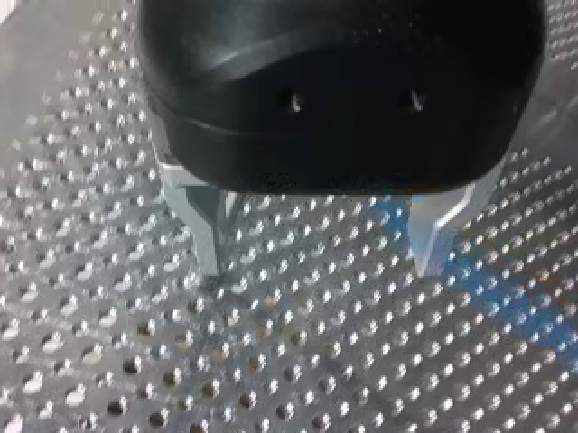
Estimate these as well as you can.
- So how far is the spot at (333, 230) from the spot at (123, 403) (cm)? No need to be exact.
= 16
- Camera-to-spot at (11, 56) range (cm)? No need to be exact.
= 34
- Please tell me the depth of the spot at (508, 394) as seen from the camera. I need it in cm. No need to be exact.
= 33
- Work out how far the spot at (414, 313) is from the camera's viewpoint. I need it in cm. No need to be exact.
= 33
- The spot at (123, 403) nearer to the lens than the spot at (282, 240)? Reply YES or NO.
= YES
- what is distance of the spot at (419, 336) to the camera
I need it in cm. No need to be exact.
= 33
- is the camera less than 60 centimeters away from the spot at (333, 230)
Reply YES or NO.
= YES
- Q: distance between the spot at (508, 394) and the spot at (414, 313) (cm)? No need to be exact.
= 7
